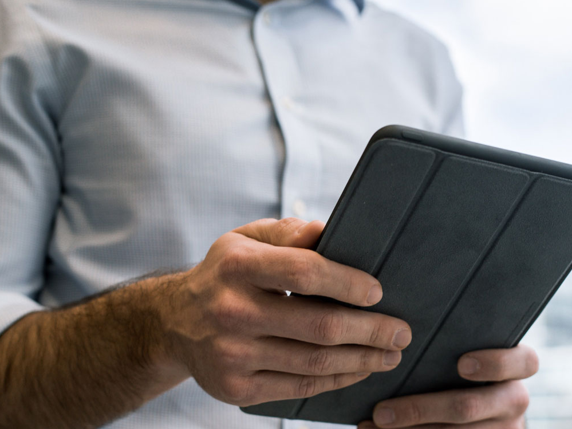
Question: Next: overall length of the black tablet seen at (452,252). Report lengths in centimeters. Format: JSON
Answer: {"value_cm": 23}

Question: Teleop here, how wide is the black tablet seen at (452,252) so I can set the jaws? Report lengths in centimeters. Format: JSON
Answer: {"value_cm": 15}

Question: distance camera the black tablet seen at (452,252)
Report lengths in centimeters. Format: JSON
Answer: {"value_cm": 59}

